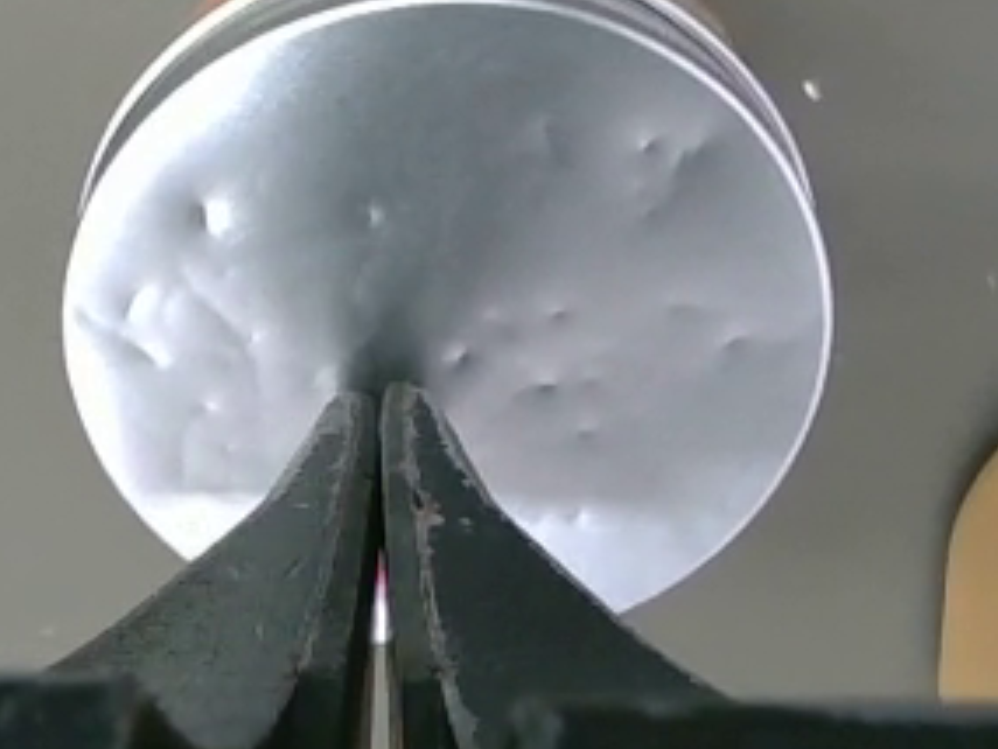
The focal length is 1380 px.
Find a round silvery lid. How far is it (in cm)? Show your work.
Pixel: (481, 183)
Edge pixels: (82, 219), (829, 311)
Apparent span = √((829 - 82)² + (311 - 219)²) = 753 px
Actual span ≈ 7.7 cm
Distance = focal length × actual span / apparent span = 1380 × 7.7 / 753 = 14.1 cm
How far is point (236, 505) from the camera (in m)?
0.153
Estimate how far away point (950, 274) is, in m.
0.213
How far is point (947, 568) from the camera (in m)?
0.240
